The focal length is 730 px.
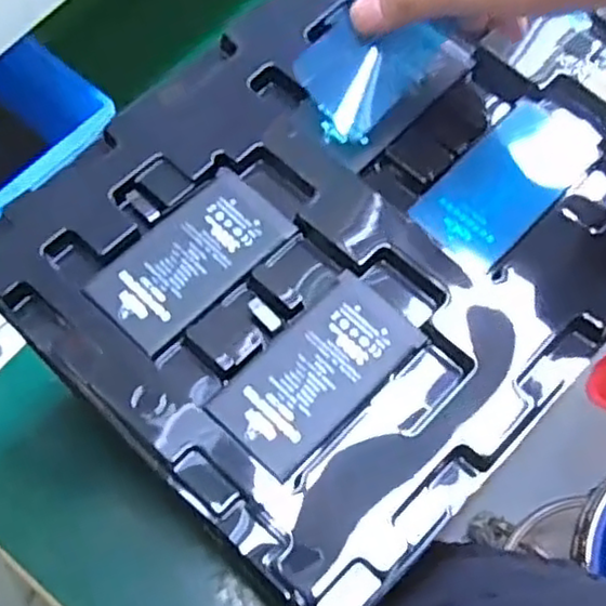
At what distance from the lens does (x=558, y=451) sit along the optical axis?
1.350m

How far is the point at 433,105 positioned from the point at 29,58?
1.140 ft

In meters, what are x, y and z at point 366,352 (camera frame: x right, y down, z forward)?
(0.025, 0.021, 0.298)

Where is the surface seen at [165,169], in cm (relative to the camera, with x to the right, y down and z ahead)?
(-6.2, -5.9, 32.8)

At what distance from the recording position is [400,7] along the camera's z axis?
30.4 cm

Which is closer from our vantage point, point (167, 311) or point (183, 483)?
point (183, 483)

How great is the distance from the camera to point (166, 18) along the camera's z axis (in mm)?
1071

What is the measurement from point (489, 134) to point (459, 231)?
0.052 meters

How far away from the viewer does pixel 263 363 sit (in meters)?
0.293

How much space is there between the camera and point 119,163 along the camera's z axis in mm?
324

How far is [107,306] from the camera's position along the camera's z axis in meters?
0.297

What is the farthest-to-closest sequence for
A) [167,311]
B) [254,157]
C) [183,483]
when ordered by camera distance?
[254,157], [167,311], [183,483]

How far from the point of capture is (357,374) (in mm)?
294

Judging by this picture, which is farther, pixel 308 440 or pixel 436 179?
pixel 436 179

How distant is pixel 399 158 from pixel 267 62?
78mm

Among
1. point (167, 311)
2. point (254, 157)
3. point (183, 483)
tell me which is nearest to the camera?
point (183, 483)

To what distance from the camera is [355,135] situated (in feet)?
1.125

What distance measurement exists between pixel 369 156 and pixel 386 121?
0.021 metres

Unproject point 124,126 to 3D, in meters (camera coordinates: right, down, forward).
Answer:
(-0.081, -0.079, 0.333)

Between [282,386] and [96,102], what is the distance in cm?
34.9

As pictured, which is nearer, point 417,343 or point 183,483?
point 183,483

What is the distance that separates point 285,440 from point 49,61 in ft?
1.346

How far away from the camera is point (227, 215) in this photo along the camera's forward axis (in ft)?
1.057
